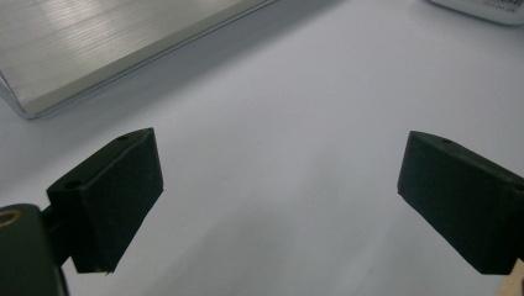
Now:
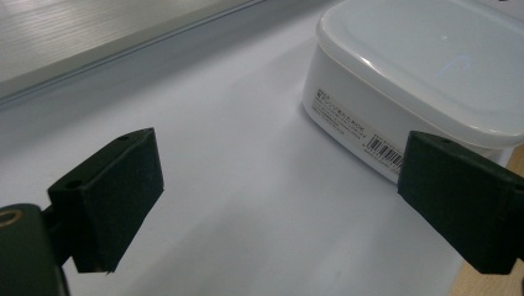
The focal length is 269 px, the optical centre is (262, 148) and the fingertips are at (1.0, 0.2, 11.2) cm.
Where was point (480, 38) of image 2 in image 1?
out of view
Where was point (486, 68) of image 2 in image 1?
out of view
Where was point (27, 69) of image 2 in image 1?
[70, 79]
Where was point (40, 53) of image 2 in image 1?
[80, 64]
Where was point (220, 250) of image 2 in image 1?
[244, 248]
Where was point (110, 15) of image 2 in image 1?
[141, 22]
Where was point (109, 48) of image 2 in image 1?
[141, 54]
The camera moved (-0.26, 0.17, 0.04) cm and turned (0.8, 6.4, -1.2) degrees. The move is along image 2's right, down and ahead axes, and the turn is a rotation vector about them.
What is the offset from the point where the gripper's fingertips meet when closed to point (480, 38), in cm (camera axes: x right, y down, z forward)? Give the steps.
In image 1: out of view, so can't triangulate
Estimated depth: about 15.5 cm
Right of the camera: about 12.7 cm
Down from the camera: about -6.4 cm
Offset = (right, down, depth) - fingertips = (12.7, -6.4, 15.5) - (1.0, 0.2, 11.2) = (11.7, -6.6, 4.3) cm
Between the fingers? no
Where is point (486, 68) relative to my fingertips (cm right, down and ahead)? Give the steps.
In image 1: out of view, so can't triangulate
Estimated depth: about 13.8 cm
Right of the camera = (x - centre x) * depth / focal length = (486 - 262) * 13.8 / 269 = 11.5 cm
Down from the camera = (y - centre y) * depth / focal length = (68 - 148) * 13.8 / 269 = -4.1 cm
Offset = (right, down, depth) - fingertips = (11.5, -4.1, 13.8) - (1.0, 0.2, 11.2) = (10.5, -4.3, 2.6) cm
Between the fingers? no
